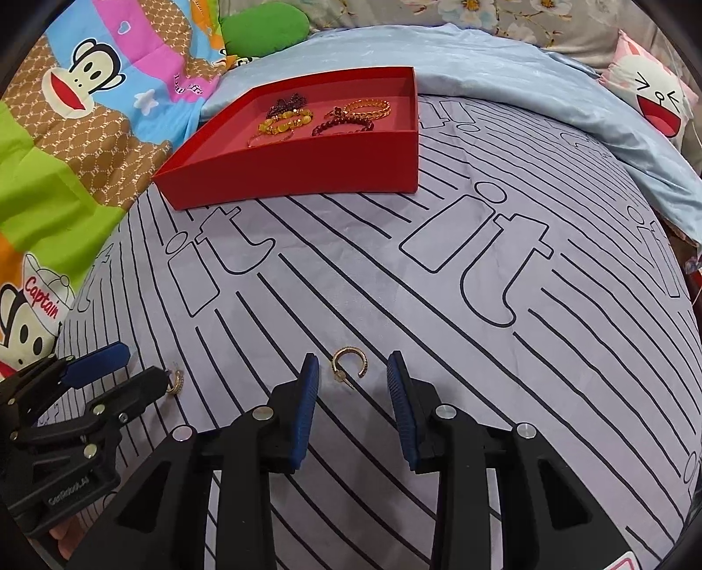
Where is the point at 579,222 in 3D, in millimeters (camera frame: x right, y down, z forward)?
(176, -56, 150)

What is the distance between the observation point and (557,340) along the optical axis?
115mm

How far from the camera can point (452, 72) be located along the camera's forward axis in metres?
0.273

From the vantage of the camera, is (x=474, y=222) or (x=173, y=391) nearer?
(x=173, y=391)

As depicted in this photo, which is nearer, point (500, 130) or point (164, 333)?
point (164, 333)

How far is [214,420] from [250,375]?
0.034 m

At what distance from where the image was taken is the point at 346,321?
143mm

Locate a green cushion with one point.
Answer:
(263,31)

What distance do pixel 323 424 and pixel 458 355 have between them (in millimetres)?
73

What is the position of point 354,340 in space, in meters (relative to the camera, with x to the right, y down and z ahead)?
(0.001, 0.023, 0.137)

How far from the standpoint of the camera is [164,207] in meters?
0.244

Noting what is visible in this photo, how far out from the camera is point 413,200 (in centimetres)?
18.1

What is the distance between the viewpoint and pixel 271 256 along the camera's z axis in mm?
174

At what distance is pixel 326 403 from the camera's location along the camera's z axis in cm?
12.3

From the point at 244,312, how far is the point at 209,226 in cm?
10.2

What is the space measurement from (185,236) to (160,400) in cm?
14.3

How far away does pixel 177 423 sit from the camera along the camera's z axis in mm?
124

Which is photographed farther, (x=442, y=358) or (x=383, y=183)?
(x=383, y=183)
